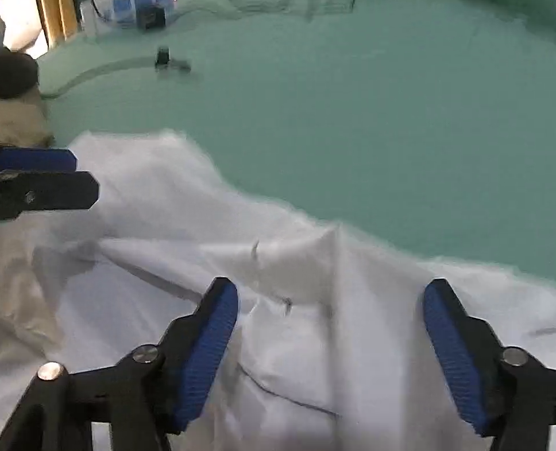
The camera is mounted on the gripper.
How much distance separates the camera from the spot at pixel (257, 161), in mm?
280 millimetres.
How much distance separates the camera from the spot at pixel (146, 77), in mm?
394 millimetres.
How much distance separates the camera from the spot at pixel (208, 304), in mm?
102 millimetres.
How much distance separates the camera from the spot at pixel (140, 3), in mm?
502 millimetres.
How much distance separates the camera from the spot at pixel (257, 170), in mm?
273 millimetres.
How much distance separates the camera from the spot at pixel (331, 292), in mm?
175 millimetres.
